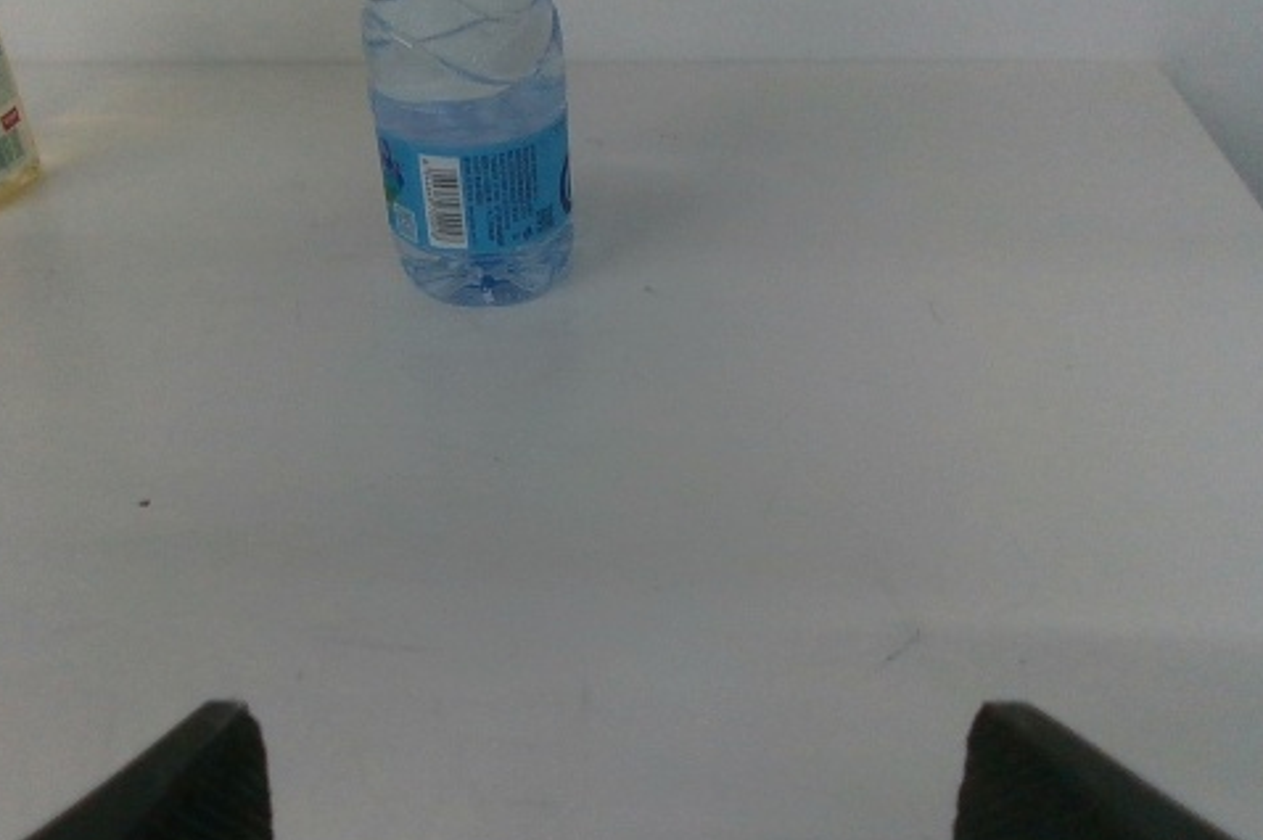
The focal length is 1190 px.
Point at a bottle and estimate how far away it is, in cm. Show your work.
Pixel: (461, 40)
Edges: (380, 149), (567, 138)
Apparent span = sqrt((567 - 380)^2 + (149 - 138)^2) = 187 px
True span: about 6.2 cm
Distance = focal length * true span / apparent span = 1190 * 6.2 / 187 = 39.5 cm
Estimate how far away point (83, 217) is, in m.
0.49
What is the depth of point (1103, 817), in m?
0.09
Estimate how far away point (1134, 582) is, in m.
0.30
